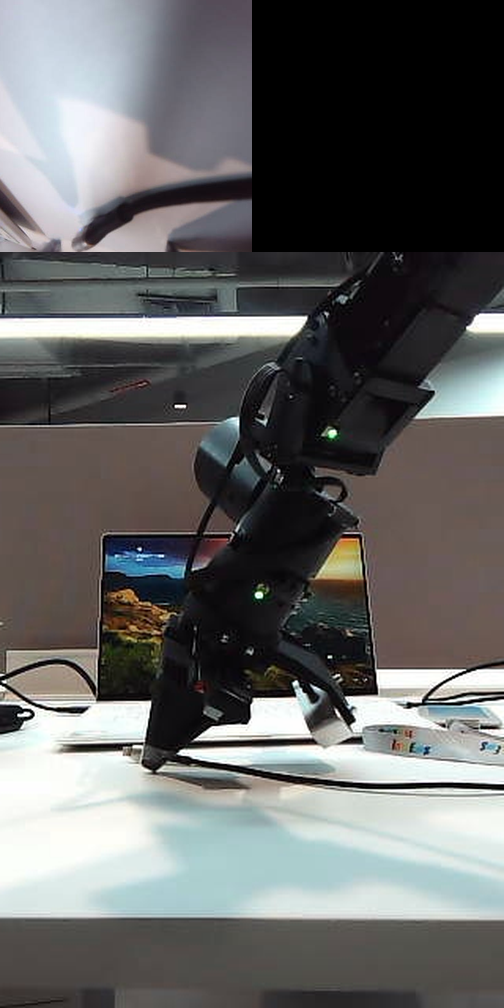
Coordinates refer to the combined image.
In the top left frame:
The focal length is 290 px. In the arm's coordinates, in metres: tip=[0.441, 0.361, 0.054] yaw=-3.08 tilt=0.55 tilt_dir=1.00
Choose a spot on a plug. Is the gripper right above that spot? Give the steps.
Plug: at (82, 239)
Going straight down, the gripper lands at: (113, 240)
Offset right in the picture ≈ -0.011 m
Offset up in the picture ≈ -0.003 m
Picture right, in the arm's axes = (cos(yaw), sin(yaw)) = (cos(-3.08), sin(-3.08)) = (-0.998, -0.062)
Picture up, in the arm's axes = (-sin(yaw), cos(yaw)) = (0.062, -0.998)
Move = offset right × picture right + offset up × picture up = -0.011 × (-0.998, -0.062) + (-0.003) × (0.062, -0.998) = (0.011, 0.004) m
Target = tip + move = (0.441, 0.361) + (0.011, 0.004) = (0.452, 0.365) m
Distance to move = √(0.011² + 0.004²) = 0.012 m
Lined up (within 0.02 m)? 0.012 < 0.02, so yes
